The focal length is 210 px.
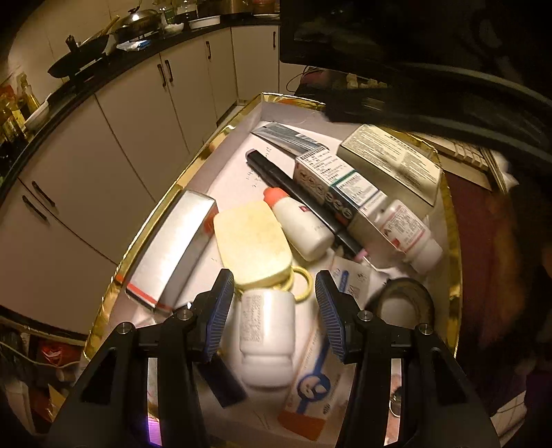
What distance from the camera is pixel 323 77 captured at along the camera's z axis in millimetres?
327

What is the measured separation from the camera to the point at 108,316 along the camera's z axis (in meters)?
0.098

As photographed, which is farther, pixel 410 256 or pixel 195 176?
pixel 195 176

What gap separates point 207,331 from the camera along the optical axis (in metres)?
0.071

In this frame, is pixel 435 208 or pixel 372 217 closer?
pixel 372 217

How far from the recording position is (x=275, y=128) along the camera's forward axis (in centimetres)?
22.5

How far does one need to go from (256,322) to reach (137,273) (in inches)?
3.26

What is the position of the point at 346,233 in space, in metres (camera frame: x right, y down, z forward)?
(0.055, 0.005, 0.153)

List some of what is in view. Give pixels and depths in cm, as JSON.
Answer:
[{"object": "silver box", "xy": [176, 248], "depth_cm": 12.7}, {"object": "orange cap", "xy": [275, 196], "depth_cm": 16.0}, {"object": "black pen", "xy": [304, 196], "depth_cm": 16.6}, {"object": "tape roll", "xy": [407, 299], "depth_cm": 13.0}, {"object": "blue-and-white carton", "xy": [314, 375], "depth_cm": 9.7}, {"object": "gold-rimmed white box", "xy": [193, 165], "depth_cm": 15.1}]

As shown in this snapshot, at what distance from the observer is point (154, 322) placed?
0.124 meters

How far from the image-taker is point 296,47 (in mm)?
241

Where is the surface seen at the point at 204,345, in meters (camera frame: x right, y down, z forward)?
(-0.024, 0.042, 0.064)

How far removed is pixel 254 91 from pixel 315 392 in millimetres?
1738

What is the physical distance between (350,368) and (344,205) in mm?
111

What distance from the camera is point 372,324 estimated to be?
7.0cm

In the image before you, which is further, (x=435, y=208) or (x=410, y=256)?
(x=435, y=208)

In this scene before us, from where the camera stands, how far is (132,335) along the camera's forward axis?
6.0cm

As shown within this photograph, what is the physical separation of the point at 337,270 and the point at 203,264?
95 millimetres
